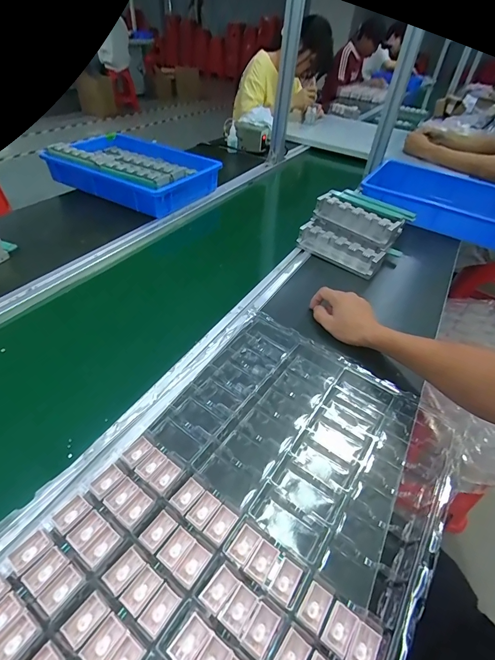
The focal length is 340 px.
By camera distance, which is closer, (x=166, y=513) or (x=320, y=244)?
(x=166, y=513)

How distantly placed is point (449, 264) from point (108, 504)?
0.941 m

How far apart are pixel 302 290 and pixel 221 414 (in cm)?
53.5

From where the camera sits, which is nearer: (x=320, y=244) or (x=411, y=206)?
(x=320, y=244)

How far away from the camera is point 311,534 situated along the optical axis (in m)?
0.362

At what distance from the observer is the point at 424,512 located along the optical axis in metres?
0.372

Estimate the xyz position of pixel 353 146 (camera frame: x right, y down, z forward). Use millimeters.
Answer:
(635, -1097, 2017)

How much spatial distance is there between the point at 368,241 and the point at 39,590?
0.775 metres

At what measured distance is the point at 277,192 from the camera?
4.219 ft

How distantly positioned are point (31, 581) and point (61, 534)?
0.040m

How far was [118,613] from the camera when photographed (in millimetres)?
295

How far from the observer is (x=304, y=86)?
169.9 cm

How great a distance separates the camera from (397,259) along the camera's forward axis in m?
0.801

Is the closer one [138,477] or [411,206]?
[138,477]

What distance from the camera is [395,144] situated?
1.544m

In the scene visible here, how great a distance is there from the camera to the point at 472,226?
0.849m

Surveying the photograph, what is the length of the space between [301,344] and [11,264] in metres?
0.607

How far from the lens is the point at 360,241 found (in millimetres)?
756

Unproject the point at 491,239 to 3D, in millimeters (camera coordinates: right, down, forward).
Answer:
(622, -232, 862)

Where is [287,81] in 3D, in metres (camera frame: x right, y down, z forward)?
(0.128, -0.795, 1.081)

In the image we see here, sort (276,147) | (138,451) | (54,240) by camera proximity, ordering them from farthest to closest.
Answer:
(276,147) > (54,240) > (138,451)

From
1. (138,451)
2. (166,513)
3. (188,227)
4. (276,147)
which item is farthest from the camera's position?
(276,147)

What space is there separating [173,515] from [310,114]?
6.234 feet
